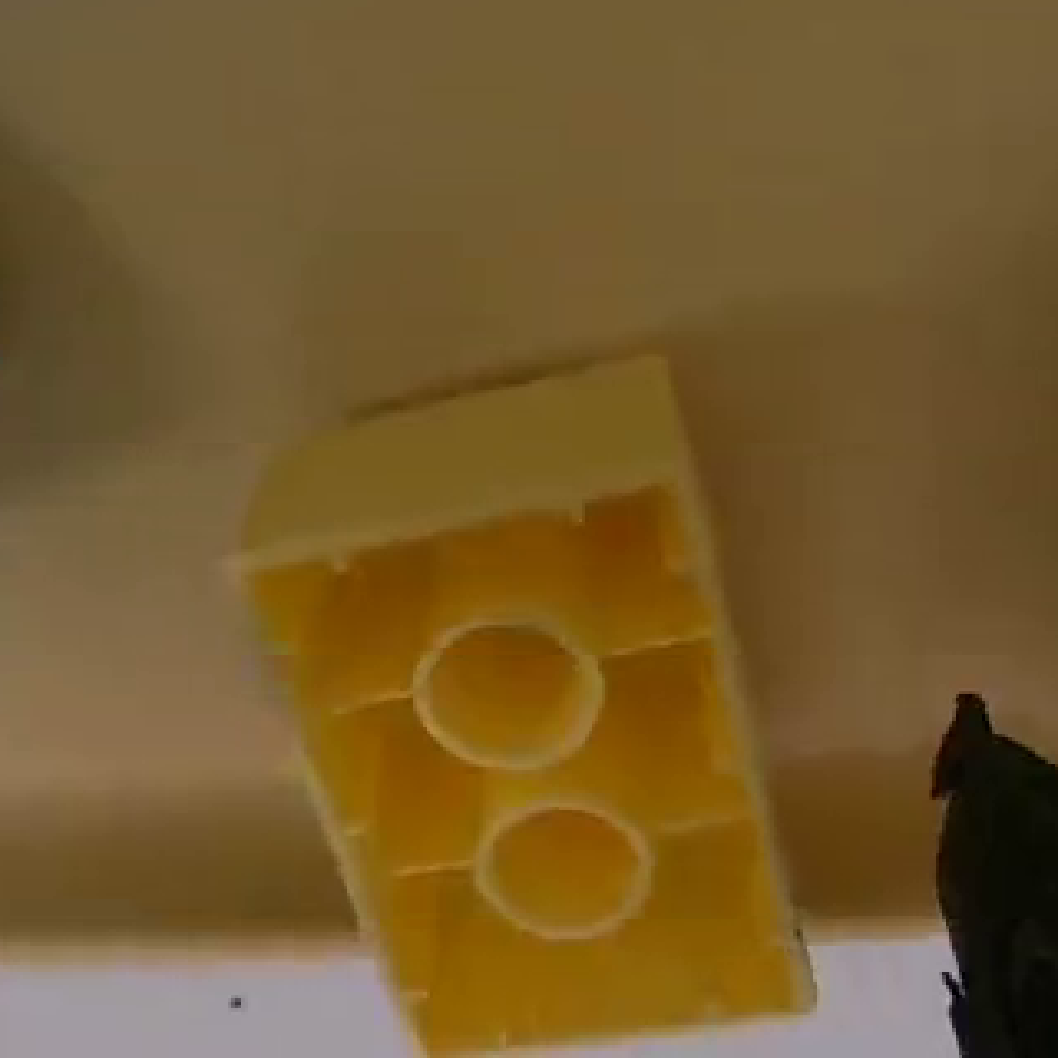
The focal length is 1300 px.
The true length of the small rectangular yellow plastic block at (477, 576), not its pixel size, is 5 centimeters.
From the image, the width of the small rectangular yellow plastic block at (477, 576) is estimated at 3 centimeters.
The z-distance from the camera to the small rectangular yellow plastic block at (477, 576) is 9 centimeters.
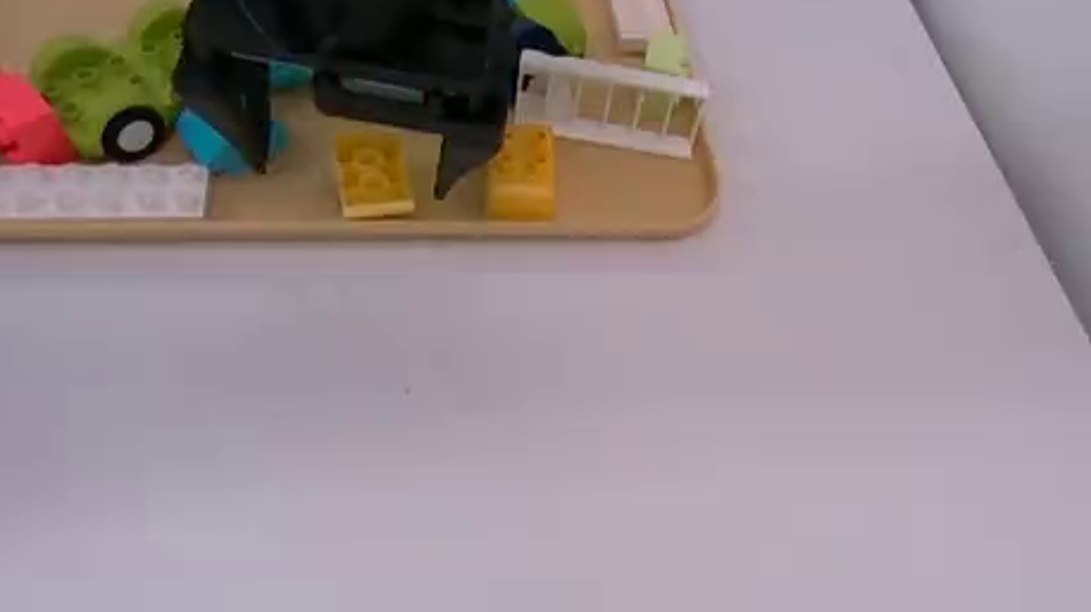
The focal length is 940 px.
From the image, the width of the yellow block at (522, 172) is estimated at 3 centimeters.
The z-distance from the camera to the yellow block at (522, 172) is 45 centimeters.
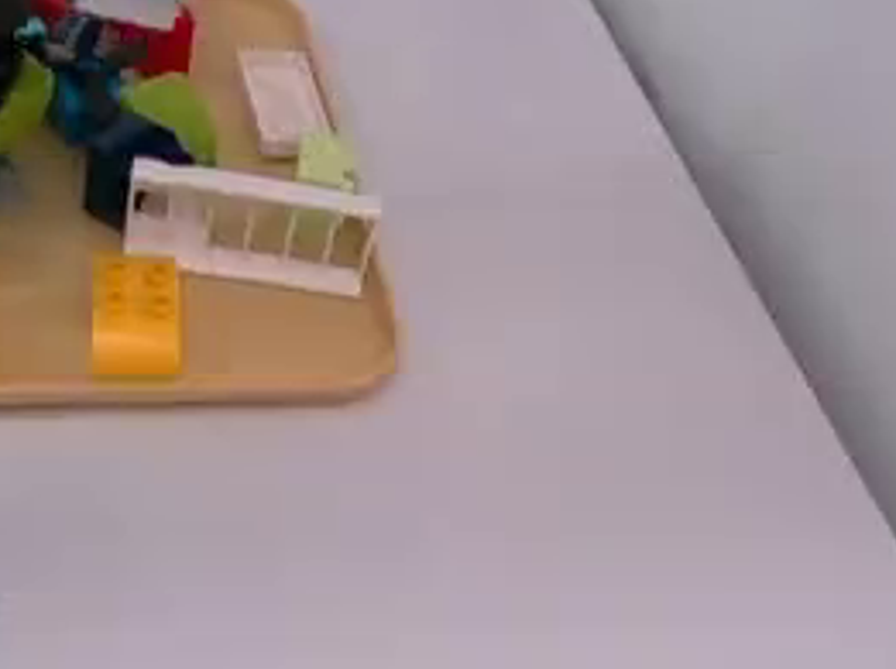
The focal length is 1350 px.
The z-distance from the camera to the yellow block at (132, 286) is 50 centimeters.
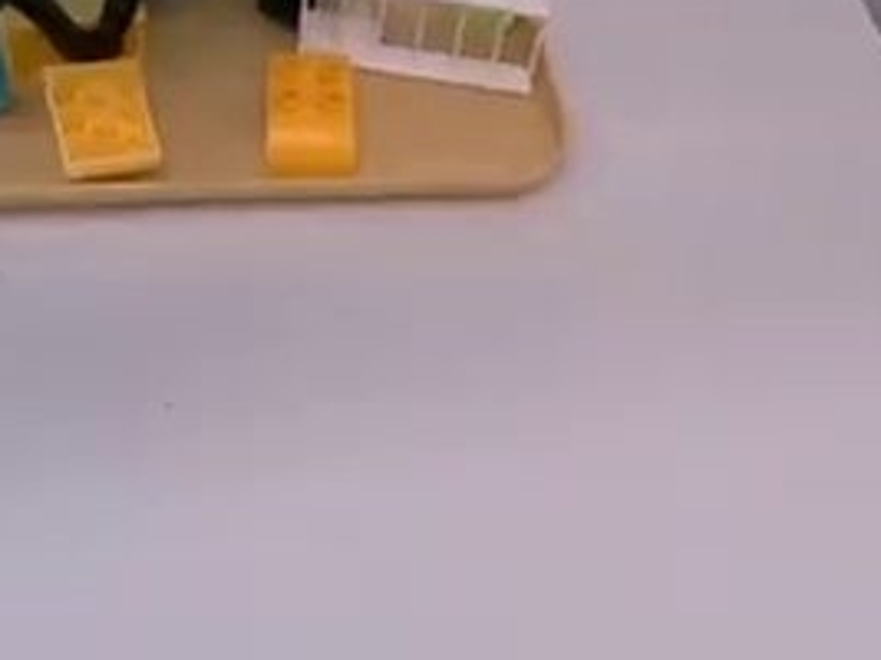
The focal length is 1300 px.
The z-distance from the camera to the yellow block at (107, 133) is 45 centimeters.
